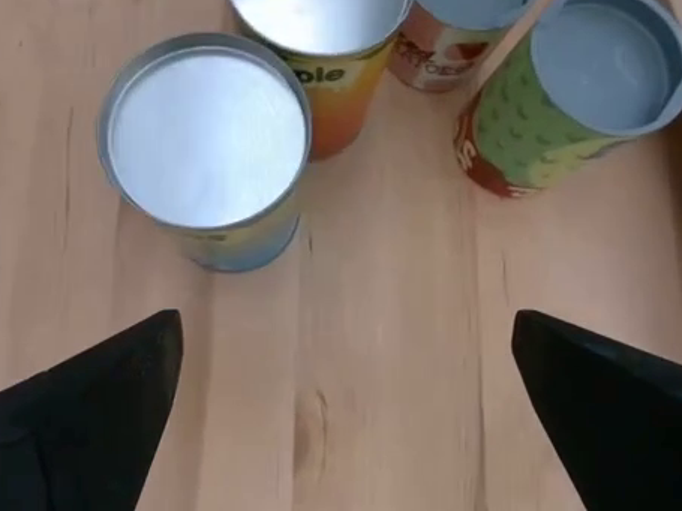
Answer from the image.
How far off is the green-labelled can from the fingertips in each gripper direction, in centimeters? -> 9.8 to the right, 4.6 up, 10.2 forward
